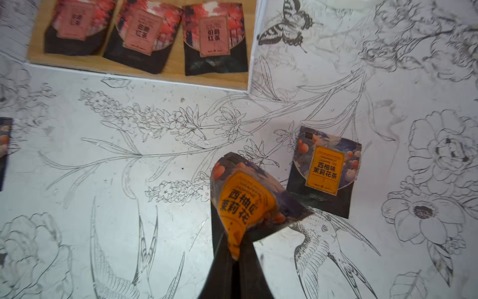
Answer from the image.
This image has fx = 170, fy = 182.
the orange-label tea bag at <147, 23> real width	0.036 m
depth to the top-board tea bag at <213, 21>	0.217 m
